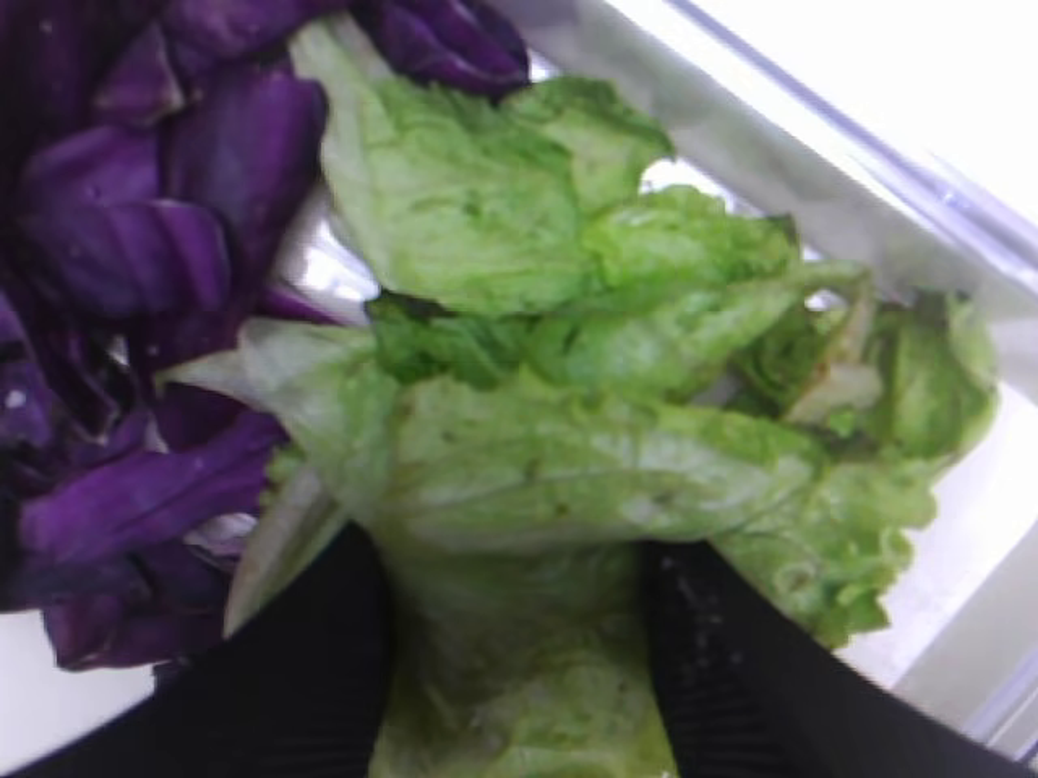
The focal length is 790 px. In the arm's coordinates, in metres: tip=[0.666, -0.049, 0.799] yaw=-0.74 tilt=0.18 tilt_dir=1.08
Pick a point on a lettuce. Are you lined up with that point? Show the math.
Lettuce: at (536, 456)
Spot straight below the gripper: (522, 583)
Error right in the picture ≈ 0.003 m
Error up in the picture ≈ 0.028 m
Picture right, in the arm's axes = (cos(yaw), sin(yaw)) = (cos(-0.74), sin(-0.74)) = (0.738, -0.674)
Picture up, in the arm's axes = (-sin(yaw), cos(yaw)) = (0.674, 0.738)
Move = error right * picture right + error up * picture up = 0.003 * (0.738, -0.674) + 0.028 * (0.674, 0.738) = (0.021, 0.019) m
New position = tip + move = (0.666, -0.049) + (0.021, 0.019) = (0.687, -0.030) m
Distance to move = sqrt(0.021^2 + 0.019^2) = 0.028 m
Lined up (within 0.02 m)? 0.028 >= 0.02, so no
